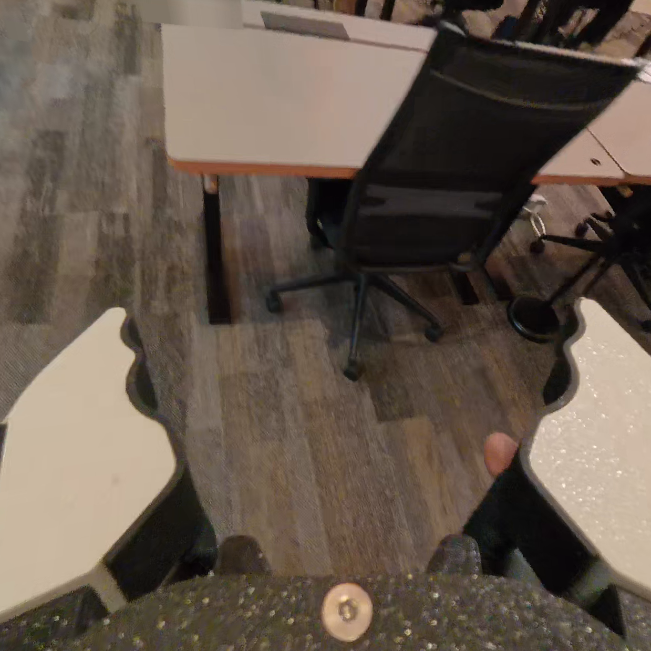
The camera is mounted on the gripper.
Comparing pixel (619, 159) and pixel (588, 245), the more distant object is pixel (588, 245).
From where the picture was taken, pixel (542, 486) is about 7 centimetres away.
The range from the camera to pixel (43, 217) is 166 centimetres.
